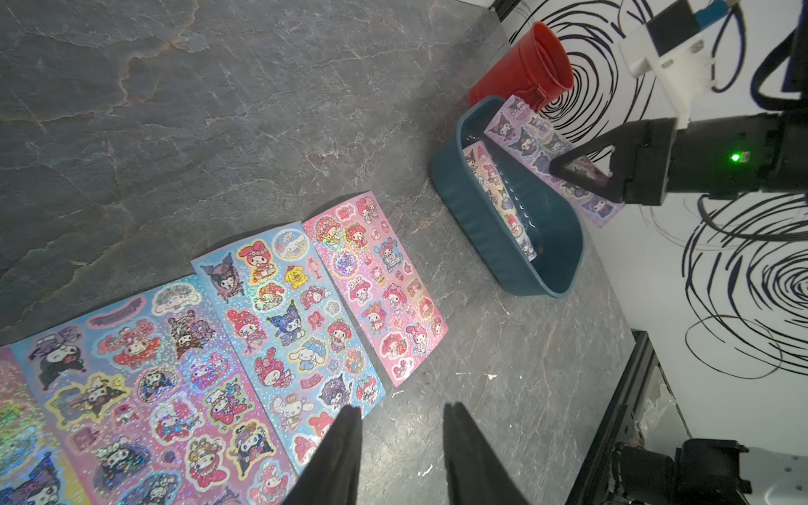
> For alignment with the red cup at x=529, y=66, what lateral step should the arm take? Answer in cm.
For the red cup at x=529, y=66: 16.8 centimeters to the right.
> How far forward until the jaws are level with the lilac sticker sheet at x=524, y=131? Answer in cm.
The lilac sticker sheet at x=524, y=131 is 29.3 centimeters ahead.
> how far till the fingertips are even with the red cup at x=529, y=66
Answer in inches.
About 14.6 inches along the axis.
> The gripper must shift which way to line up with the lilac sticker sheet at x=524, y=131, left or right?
Right!
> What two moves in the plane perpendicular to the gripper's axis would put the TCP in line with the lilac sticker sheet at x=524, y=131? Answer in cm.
The sideways and vertical offset from the gripper's axis to the lilac sticker sheet at x=524, y=131 is 14.5 centimeters to the right and 6.1 centimeters up.
